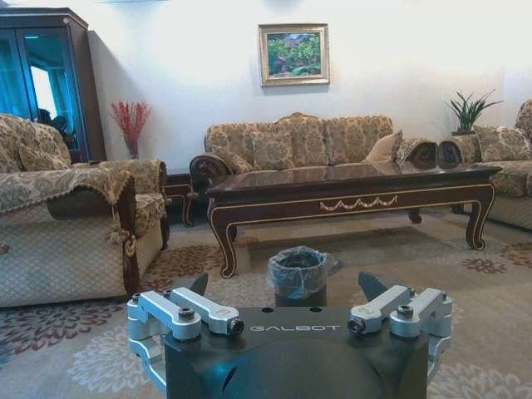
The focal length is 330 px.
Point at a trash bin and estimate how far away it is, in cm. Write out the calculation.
Location: (298, 273)
Edge pixels: (268, 276), (327, 276)
Apparent span = 327 - 268 = 59 px
Real span ≈ 23.2 cm
Depth = focal length × real span / apparent span = 330 × 23.2 / 59 = 129.8 cm
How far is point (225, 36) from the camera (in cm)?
356.6
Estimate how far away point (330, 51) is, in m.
3.705
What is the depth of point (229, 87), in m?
3.662
